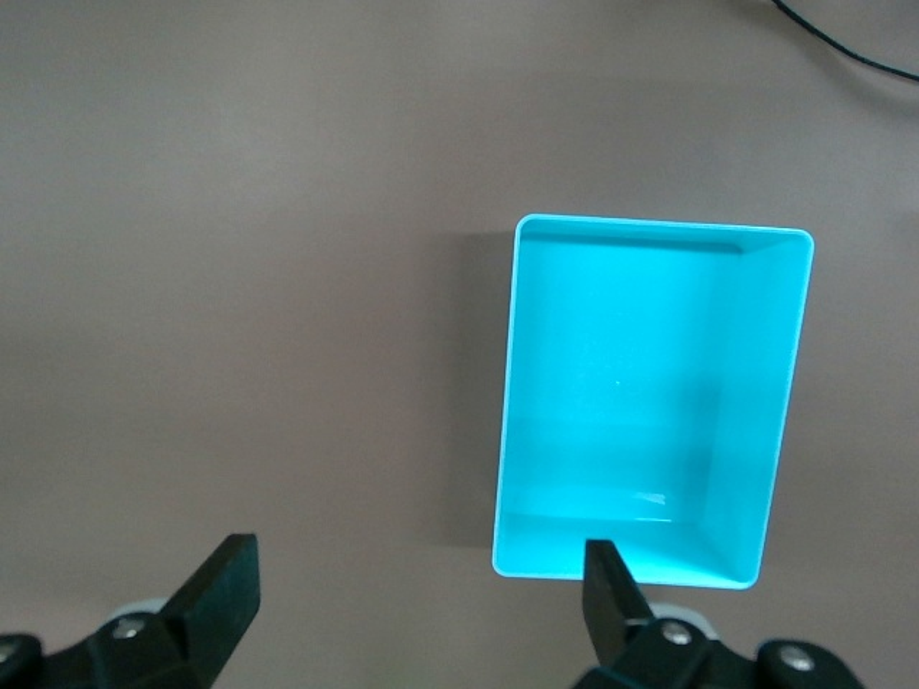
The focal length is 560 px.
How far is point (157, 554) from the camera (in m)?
0.613
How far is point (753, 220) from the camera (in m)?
0.535
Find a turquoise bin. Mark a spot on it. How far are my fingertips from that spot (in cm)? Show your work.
Where the fingertips would meet: pixel (426, 549), depth ≈ 16.4 cm
Turquoise bin: pixel (652, 338), depth ≈ 55.8 cm
Ahead = object depth − fingertip depth = 55.8 − 16.4 = 39.4 cm
Right of the fingertips ≈ 20.1 cm
Down from the fingertips ≈ -6.9 cm
Distance = √(ahead² + right² + down²) = √(39.4² + 20.1² + (-6.9)²) = 44.8 cm
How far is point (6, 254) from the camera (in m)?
0.553
